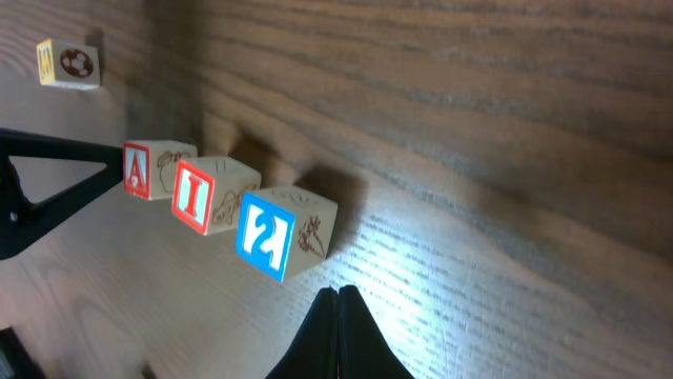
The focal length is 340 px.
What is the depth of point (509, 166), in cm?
11.3
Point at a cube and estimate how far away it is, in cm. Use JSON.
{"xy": [286, 224], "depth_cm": 13.0}
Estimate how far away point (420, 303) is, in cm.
13.5
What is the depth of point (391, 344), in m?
0.144
